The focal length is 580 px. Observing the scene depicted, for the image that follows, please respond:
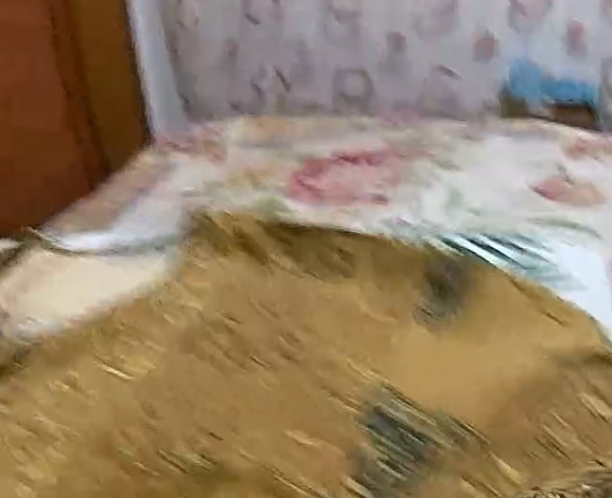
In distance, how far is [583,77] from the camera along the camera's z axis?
167.2cm

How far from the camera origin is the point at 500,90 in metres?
1.774

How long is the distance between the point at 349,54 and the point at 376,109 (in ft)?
0.674

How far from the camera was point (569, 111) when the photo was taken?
171.9 cm

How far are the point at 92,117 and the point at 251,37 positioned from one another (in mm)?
788

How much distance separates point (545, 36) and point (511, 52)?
11.7 cm

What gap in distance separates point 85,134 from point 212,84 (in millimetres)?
842

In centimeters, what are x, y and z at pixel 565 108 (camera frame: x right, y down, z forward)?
(76.6, -46.3, 172.3)

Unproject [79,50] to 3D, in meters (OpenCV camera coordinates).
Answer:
(-0.529, -0.455, 1.246)

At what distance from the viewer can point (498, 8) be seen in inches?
66.73

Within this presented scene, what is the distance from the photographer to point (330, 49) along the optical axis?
6.241ft

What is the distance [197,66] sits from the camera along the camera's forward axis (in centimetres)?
205.6

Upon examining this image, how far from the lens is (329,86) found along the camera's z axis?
6.371 ft

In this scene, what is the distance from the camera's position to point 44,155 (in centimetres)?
117.8

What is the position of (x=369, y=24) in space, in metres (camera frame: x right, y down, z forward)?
(0.158, -0.719, 1.837)

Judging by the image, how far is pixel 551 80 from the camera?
5.612ft
